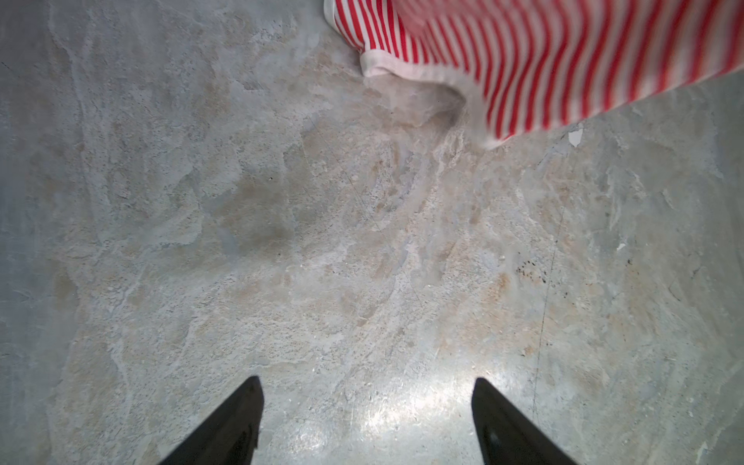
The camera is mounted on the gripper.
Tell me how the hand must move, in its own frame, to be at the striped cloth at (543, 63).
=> right 0.111 m; up 0.106 m; forward 0.127 m
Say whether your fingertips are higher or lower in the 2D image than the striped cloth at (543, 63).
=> lower
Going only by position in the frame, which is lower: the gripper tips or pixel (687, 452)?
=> pixel (687, 452)
